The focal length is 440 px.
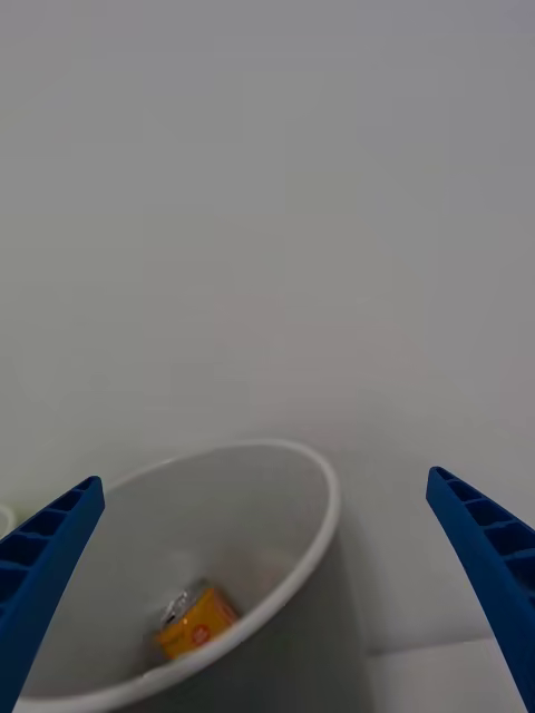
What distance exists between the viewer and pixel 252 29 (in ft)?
0.896

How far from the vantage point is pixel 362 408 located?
0.324 m

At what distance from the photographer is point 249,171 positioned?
295 millimetres

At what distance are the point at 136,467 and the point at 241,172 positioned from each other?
237mm

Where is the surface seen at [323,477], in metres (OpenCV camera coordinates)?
(0.037, 0.076, 0.278)

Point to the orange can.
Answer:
(195,624)

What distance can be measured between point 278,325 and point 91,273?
0.453ft

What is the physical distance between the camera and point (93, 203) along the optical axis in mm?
302

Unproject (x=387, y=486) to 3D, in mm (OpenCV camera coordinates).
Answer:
(95, 101, 342)

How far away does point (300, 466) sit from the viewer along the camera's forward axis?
0.301 metres

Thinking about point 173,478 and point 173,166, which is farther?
point 173,478

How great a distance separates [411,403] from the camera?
32.1 cm

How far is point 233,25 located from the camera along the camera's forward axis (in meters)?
0.274

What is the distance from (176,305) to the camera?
0.313 metres

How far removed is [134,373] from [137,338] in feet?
0.091

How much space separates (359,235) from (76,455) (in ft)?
0.899

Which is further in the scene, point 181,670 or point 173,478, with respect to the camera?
point 173,478

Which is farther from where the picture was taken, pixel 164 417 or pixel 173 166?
pixel 164 417
